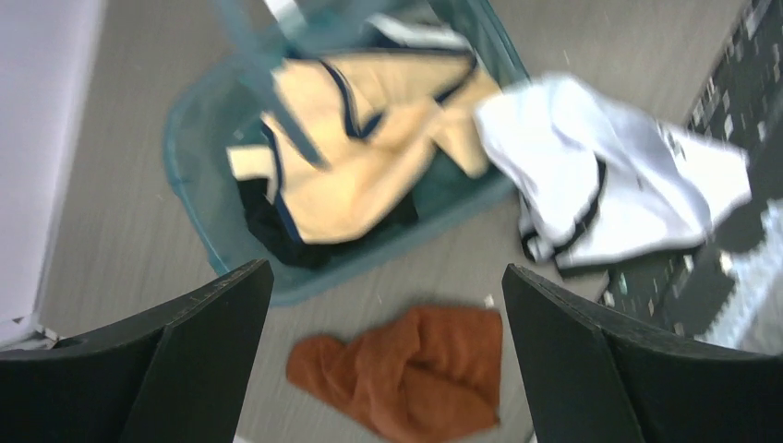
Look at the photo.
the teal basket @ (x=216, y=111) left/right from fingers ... 19.1 cm left
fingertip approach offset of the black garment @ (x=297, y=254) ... 15.3 cm
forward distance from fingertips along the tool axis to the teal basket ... 29.6 cm
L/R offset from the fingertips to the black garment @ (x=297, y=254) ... 9.1 cm left
